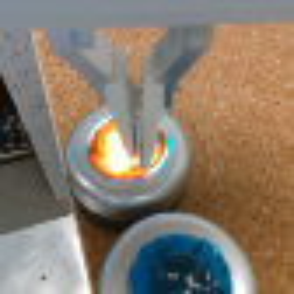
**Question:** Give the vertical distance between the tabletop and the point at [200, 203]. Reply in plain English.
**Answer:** It's 0.000 m up.

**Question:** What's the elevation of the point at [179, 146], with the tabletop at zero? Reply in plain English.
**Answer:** It's 0.036 m up.

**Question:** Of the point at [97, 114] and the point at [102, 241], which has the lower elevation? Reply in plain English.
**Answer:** It's the point at [102, 241].

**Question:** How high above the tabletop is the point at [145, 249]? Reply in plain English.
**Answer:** It's 0.043 m up.

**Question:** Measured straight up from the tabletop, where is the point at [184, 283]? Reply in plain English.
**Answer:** It's 0.045 m up.

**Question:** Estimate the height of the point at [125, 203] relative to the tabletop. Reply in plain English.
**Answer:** It's 0.031 m up.

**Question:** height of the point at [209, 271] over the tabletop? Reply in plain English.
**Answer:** It's 0.043 m up.

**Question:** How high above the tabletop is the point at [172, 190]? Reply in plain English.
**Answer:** It's 0.028 m up.

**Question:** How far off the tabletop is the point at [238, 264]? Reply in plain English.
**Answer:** It's 0.036 m up.

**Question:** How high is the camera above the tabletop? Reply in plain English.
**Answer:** It's 0.200 m up.

